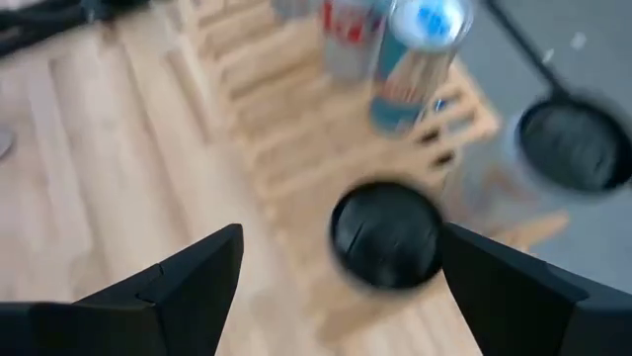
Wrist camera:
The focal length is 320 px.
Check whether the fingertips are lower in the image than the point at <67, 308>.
No.

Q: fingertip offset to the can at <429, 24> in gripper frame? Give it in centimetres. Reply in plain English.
Move the gripper 6.3 cm to the right, 7.8 cm up and 13.0 cm forward.

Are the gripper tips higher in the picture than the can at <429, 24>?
No.

